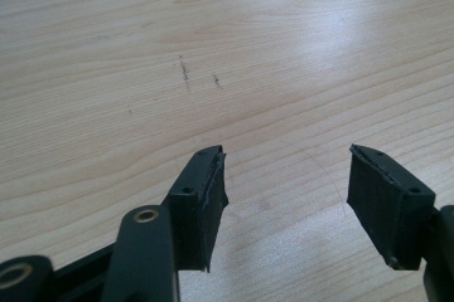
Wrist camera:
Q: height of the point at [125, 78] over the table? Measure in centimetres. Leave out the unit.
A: 0.0
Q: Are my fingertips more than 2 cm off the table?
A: yes
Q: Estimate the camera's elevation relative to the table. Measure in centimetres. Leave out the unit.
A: 14.2
